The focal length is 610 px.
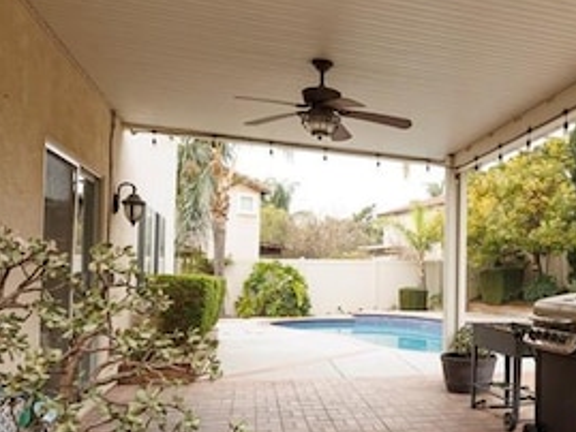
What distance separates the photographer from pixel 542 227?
636 inches

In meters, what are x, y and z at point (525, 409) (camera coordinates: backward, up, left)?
(-5.58, -1.90, -2.33)

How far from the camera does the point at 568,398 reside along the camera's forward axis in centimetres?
406

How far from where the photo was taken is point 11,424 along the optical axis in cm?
282

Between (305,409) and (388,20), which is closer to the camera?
(388,20)

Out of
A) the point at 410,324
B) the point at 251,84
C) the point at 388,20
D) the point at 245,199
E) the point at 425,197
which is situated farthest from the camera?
the point at 425,197

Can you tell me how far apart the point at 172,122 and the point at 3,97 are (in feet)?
11.4

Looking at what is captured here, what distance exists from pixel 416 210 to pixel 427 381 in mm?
12565

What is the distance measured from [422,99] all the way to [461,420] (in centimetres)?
302

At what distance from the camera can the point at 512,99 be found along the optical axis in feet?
18.4

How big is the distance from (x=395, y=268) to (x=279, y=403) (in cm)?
1403

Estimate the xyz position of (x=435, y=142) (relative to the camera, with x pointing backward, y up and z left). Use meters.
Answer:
(-7.53, 0.92, -1.87)

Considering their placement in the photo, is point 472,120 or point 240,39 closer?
point 240,39

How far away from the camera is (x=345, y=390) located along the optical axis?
6837 millimetres

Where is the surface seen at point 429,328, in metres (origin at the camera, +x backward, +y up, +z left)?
(-15.79, -2.99, -3.79)

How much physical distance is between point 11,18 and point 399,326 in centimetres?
1367

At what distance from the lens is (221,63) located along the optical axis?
204 inches

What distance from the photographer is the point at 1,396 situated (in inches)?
95.8

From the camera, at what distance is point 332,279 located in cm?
1936

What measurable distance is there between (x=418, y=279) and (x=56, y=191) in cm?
1556

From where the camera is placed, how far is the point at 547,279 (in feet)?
56.9

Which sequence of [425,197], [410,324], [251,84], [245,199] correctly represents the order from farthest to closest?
[425,197]
[245,199]
[410,324]
[251,84]

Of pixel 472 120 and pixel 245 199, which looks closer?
pixel 472 120
